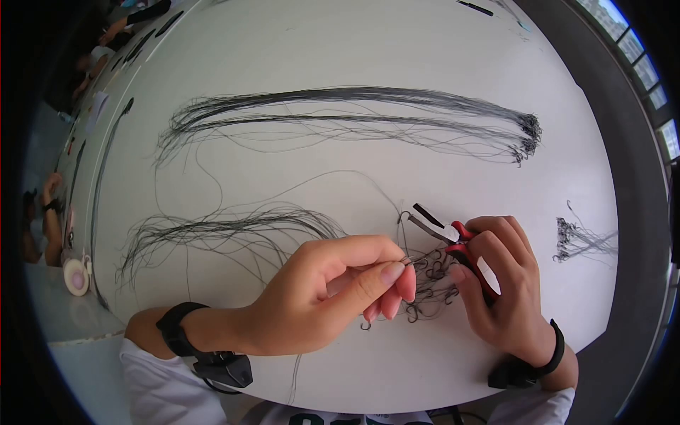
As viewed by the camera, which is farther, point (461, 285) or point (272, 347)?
point (461, 285)

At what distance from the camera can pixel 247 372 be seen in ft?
0.47

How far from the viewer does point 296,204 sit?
19.5 centimetres

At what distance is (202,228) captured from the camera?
19.3 centimetres

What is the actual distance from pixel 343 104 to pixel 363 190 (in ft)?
0.33

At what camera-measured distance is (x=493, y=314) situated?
0.13 meters

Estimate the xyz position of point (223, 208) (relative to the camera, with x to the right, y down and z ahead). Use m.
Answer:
(-0.134, -0.007, 0.195)

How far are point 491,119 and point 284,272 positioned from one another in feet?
0.90

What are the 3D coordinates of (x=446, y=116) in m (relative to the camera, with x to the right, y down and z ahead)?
(0.102, -0.109, 0.210)

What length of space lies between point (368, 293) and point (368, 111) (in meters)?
0.18

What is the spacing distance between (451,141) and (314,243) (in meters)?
0.18

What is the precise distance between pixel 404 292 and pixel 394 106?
0.614ft

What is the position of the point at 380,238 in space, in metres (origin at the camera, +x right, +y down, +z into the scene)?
(0.015, 0.014, 0.124)

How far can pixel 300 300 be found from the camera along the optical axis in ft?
0.34

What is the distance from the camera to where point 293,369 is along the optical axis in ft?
0.56

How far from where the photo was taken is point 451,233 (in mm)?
152

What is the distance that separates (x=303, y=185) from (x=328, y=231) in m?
0.05

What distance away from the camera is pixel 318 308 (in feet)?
0.34

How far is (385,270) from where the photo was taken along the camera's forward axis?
0.398ft
